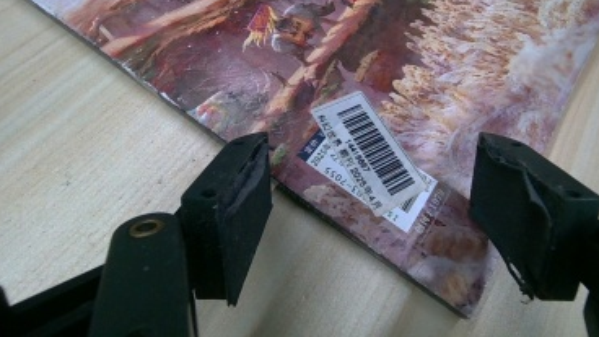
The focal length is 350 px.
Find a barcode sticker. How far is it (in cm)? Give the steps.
Position in the image: (371, 157)
Edge pixels: (340, 99), (400, 203)
Apparent size = √((400 - 340)² + (203 - 99)²) = 120 px
Actual size ≈ 4.0 cm
Distance from the camera = focal length × actual size / apparent size = 350 × 4.0 / 120 = 11.7 cm
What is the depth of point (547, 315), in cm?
10.0
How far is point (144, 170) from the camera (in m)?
0.11
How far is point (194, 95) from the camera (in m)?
0.12
